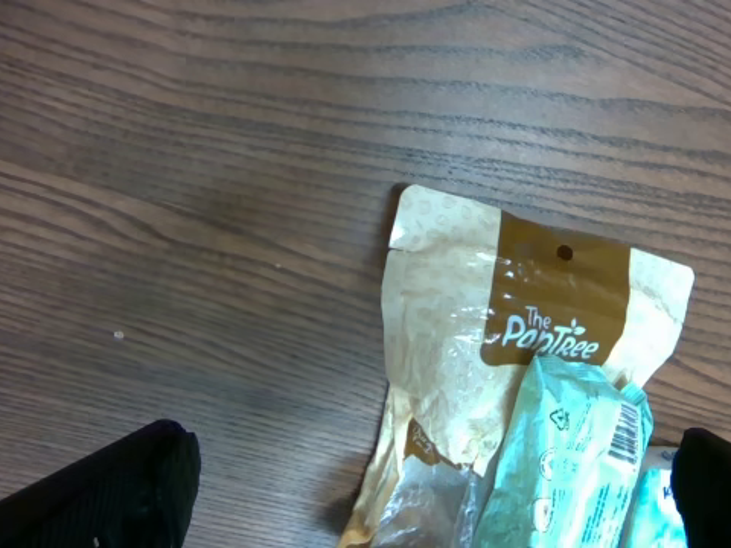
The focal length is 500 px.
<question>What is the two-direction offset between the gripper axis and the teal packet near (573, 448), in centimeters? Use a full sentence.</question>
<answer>To line the gripper up with the teal packet near (573, 448) in its own frame, it should move 5.8cm right and 7.9cm down.</answer>
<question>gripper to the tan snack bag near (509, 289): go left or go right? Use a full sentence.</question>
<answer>With respect to the fingers, the tan snack bag near (509, 289) is located on the right.</answer>
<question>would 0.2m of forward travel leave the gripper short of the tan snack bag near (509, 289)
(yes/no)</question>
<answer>No</answer>
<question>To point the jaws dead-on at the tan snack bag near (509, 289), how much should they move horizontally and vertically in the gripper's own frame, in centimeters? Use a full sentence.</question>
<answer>The sideways and vertical offset from the gripper's axis to the tan snack bag near (509, 289) is 3.2cm right and 2.1cm down.</answer>
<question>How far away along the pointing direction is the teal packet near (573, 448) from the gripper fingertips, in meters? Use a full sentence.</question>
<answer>The fingertips would draw level with the teal packet near (573, 448) after a forward move of 0.078m.</answer>
